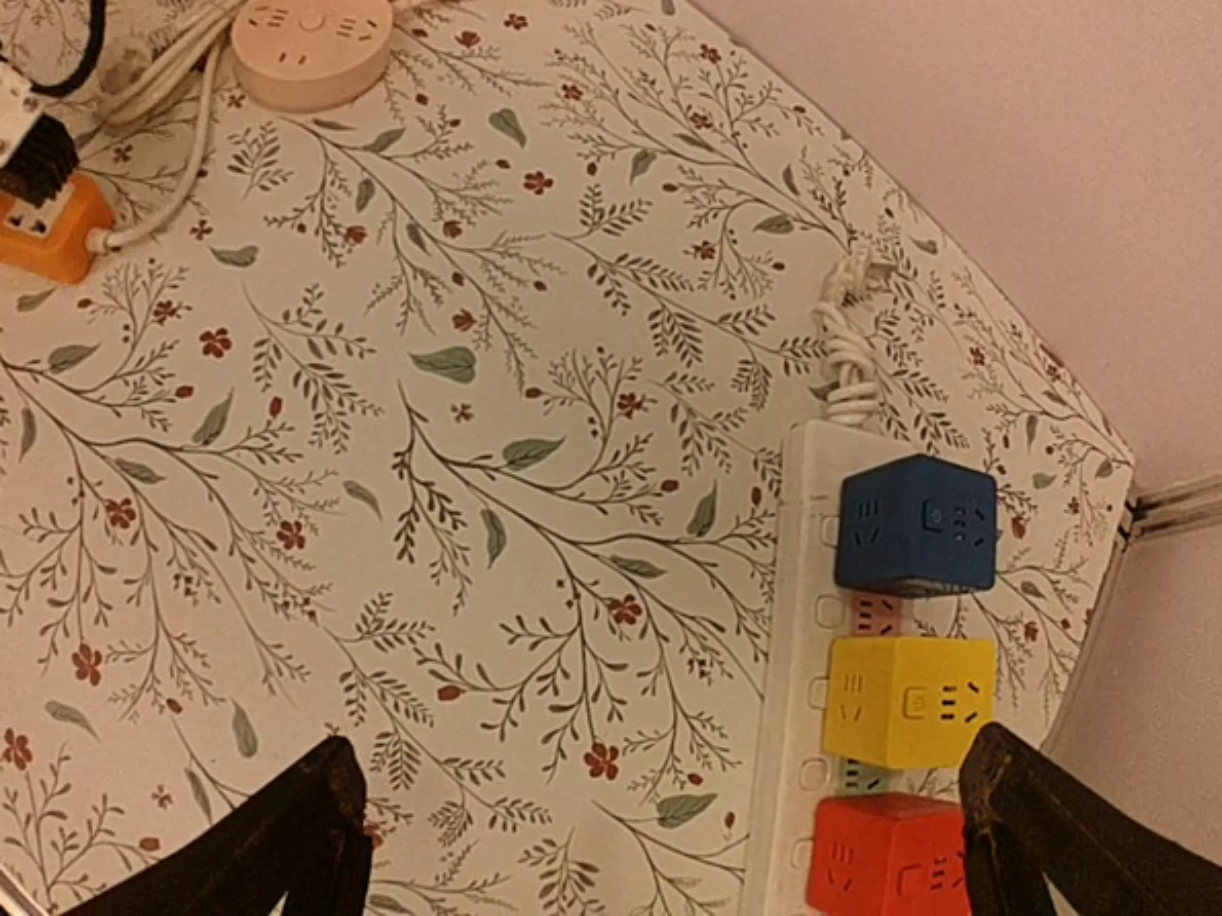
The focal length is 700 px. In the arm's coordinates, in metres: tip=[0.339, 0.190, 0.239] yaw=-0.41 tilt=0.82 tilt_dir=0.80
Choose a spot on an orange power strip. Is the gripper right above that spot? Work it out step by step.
Orange power strip: at (60, 243)
Where the gripper would land: (485, 687)
Error right in the picture ≈ -0.224 m
Error up in the picture ≈ 0.177 m
Picture right, in the arm's axes = (cos(yaw), sin(yaw)) = (cos(-0.41), sin(-0.41)) = (0.917, -0.399)
Picture up, in the arm's axes = (-sin(yaw), cos(yaw)) = (0.399, 0.917)
Move = error right × picture right + error up × picture up = -0.224 × (0.917, -0.399) + 0.177 × (0.399, 0.917) = (-0.135, 0.252) m
Target = tip + move = (0.339, 0.190) + (-0.135, 0.252) = (0.204, 0.442) m
Length of the move = √((-0.135)² + 0.252²) = 0.286 m
Lined up (within 0.02 m)? 0.286 ≥ 0.02, so no
